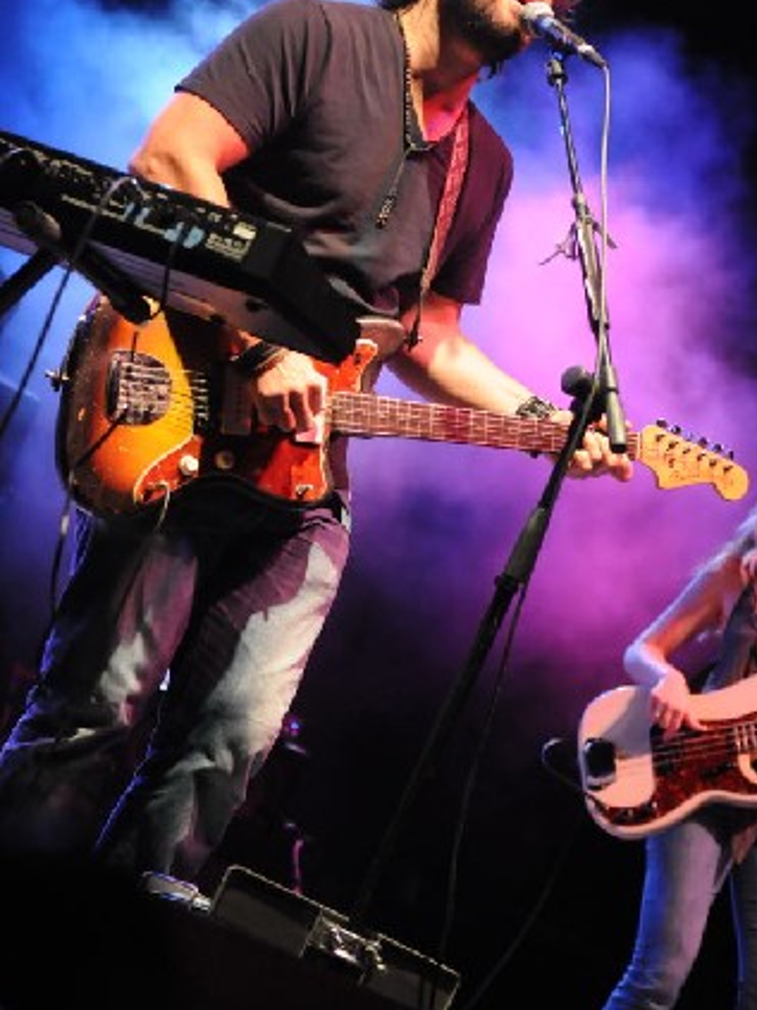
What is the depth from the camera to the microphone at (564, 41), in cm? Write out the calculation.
Opposite edges: (527, 4), (604, 70)
Physical size across the view ≈ 25.1 cm
Size in the image = sqrt((604 - 527)^2 + (70 - 4)^2) = 101 px
Focal length ≈ 1280 px
Distance from the camera = focal length * physical size / size in the image = 1280 * 25.1 / 101 = 318.1 cm
